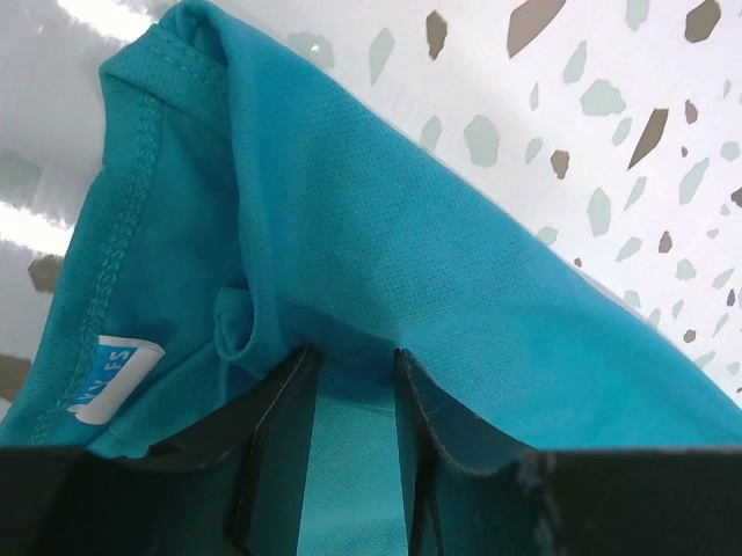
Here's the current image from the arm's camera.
After mirroring the image left-to-right, on which side of the gripper, left or right, would the small white tag @ column 124, row 359 sit?
1) right
2) left
1) right
In the picture, is moving to the small white tag @ column 124, row 359 from the centre a move towards or away from the right edge?
1) towards
2) away from
2) away from
